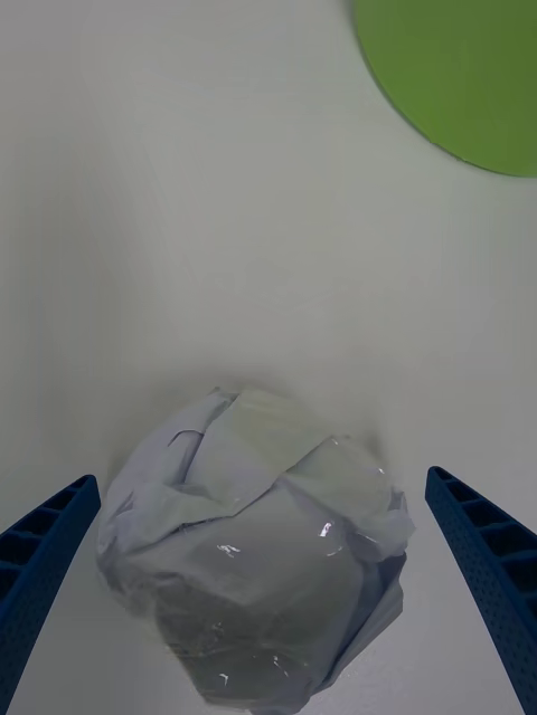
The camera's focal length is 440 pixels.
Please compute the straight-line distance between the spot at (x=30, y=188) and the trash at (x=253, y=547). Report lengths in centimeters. About 15.2cm
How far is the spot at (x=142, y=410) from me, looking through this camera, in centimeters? About 14.8cm
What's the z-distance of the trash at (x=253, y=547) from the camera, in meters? About 0.090m
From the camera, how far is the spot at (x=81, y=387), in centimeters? About 14.7cm
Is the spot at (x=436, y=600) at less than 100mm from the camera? No
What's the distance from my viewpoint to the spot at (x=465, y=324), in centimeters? About 17.9cm
